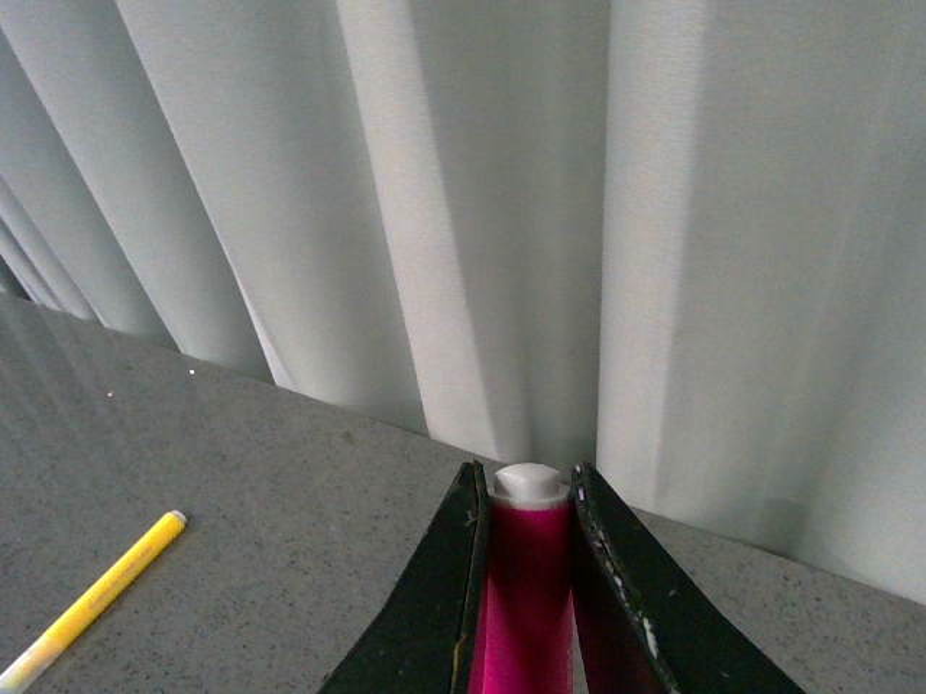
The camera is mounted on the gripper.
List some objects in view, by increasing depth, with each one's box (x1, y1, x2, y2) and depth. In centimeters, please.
white curtain: [0, 0, 926, 601]; 25.2 cm
yellow marker: [0, 510, 187, 694]; 34.1 cm

